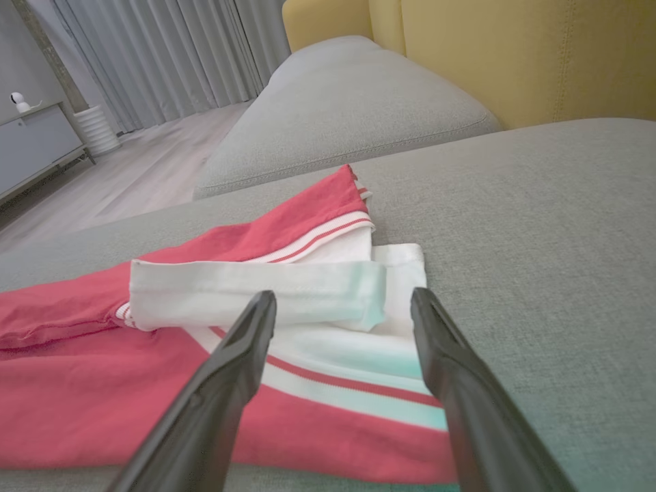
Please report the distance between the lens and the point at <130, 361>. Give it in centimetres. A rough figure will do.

18 cm.

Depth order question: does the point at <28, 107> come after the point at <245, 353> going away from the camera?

Yes.

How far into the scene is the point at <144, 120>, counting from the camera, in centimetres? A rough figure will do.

361 cm.

